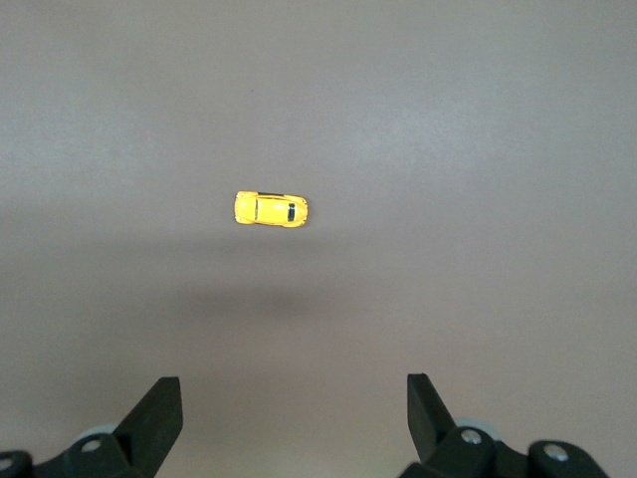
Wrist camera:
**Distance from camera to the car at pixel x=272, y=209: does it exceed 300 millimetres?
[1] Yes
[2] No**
1

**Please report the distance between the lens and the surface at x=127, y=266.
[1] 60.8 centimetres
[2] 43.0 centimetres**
1

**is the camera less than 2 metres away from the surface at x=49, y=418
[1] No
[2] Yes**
2

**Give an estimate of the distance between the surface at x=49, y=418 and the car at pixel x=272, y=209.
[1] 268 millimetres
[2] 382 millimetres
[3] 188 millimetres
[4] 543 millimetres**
4

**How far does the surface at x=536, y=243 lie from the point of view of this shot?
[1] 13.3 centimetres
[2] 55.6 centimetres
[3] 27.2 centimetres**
2

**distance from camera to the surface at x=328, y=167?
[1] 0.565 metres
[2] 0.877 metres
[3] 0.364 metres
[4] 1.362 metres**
1

